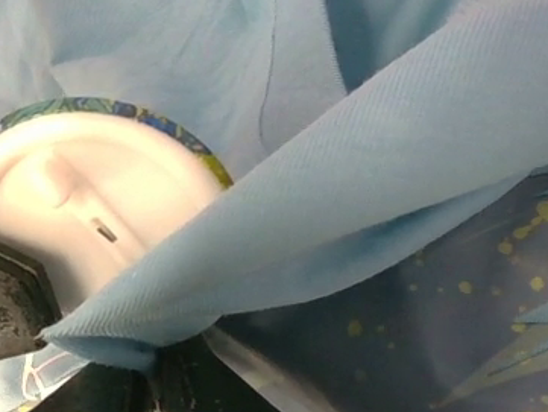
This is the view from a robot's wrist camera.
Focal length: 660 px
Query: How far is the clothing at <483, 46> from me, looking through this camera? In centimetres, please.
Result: 10.1 cm.
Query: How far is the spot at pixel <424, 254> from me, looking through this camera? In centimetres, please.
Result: 16.9 cm.
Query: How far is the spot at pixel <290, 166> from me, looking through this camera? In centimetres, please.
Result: 9.4 cm.
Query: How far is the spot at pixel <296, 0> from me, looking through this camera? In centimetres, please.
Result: 19.0 cm.
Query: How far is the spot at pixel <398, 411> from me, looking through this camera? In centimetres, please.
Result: 16.2 cm.
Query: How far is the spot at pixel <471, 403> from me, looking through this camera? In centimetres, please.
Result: 15.8 cm.
